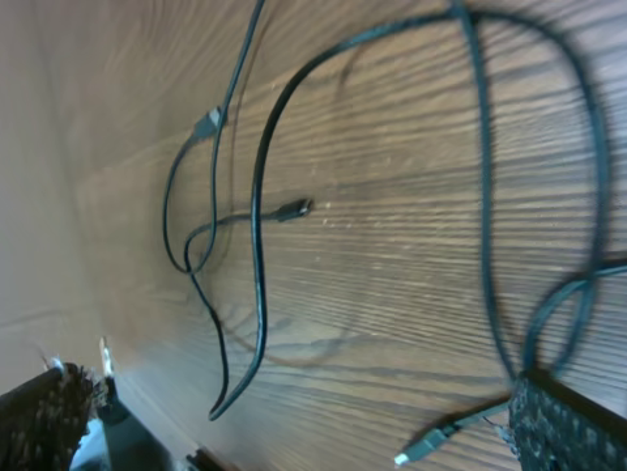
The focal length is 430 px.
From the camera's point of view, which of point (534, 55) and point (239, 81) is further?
point (239, 81)

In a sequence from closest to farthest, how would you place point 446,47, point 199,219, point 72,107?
point 446,47
point 199,219
point 72,107

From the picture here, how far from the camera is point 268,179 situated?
0.981ft

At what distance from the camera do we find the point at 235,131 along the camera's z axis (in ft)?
1.049

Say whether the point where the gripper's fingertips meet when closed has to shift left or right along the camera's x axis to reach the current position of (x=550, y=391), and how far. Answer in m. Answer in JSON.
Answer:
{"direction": "right", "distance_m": 0.047}

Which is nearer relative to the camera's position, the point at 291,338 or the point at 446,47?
the point at 446,47

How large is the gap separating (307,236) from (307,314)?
5.6 centimetres

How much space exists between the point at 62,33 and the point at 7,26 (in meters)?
0.182

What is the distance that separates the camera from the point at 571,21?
5.75 inches

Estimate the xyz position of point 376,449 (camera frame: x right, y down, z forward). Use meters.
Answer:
(0.040, 0.134, 0.266)

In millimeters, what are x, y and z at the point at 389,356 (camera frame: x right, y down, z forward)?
(43, 69, 242)

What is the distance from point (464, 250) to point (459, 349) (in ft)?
0.165

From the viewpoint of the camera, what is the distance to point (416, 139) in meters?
0.202

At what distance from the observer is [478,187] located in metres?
0.183

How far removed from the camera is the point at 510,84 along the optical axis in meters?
0.165

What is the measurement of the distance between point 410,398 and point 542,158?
0.473 ft

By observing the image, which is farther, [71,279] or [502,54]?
[71,279]

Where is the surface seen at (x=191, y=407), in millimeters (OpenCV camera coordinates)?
(-147, 206, 507)

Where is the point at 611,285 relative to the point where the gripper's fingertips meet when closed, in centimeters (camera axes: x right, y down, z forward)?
(10.8, -1.6, 5.7)

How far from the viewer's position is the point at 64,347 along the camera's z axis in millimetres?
784

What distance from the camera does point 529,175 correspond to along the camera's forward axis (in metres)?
0.166

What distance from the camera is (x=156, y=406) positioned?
0.627m

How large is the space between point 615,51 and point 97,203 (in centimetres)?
68.2

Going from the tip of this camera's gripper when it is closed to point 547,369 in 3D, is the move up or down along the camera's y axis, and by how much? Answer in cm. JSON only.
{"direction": "down", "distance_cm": 2.1}

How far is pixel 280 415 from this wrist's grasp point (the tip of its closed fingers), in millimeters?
280

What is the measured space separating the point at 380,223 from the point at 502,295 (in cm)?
7.1

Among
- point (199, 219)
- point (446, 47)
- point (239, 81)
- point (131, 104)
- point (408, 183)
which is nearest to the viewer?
point (446, 47)
